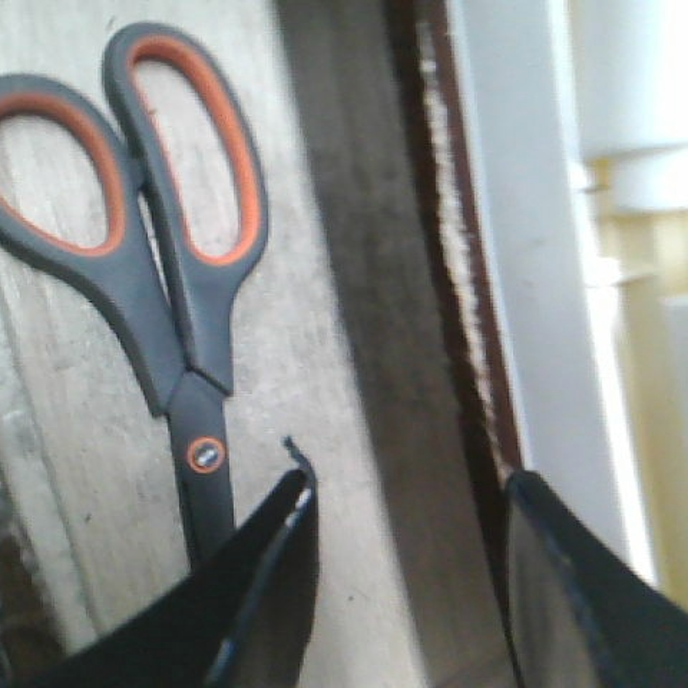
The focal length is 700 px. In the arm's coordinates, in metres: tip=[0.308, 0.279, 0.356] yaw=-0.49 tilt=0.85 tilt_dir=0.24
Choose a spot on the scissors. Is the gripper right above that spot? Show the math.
Scissors: pixel (154, 274)
Where the gripper would land: (171, 497)
Gap right in the image ~ -0.010 m
Gap up in the image ~ 0.064 m
Image right, in the arm's axes = (cos(yaw), sin(yaw)) = (cos(-0.49), sin(-0.49)) = (0.882, -0.471)
Image up, in the arm's axes = (-sin(yaw), cos(yaw)) = (0.471, 0.882)
Move = gap right * image right + gap up * image up = -0.010 * (0.882, -0.471) + 0.064 * (0.471, 0.882) = (0.021, 0.061) m
Target = tip + move = (0.308, 0.279) + (0.021, 0.061) = (0.329, 0.340) m
Length of the move = sqrt(0.021**2 + 0.061**2) = 0.065 m
Lined up (within 0.02 m)? 0.065 >= 0.02, so no
